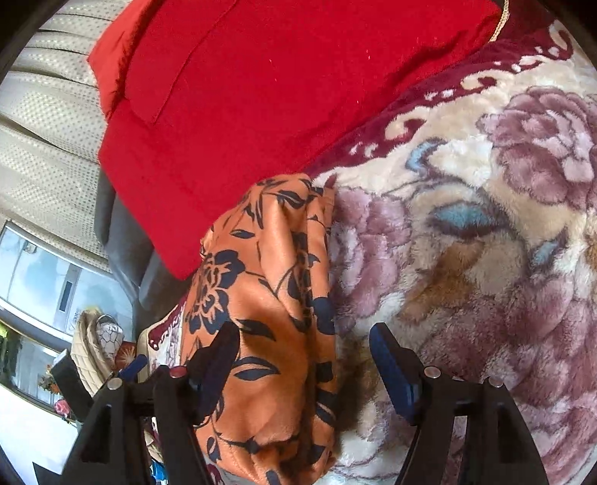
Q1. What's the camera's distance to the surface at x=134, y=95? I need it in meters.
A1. about 0.378 m

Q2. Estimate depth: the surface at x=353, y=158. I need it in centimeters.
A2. about 23.2 cm

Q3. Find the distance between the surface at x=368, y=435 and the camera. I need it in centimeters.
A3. about 9.5 cm

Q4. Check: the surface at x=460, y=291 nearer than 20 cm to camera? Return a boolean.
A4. true

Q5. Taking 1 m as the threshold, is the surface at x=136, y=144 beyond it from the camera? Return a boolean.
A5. false

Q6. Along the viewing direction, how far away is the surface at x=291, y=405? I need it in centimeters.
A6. about 9.4 cm

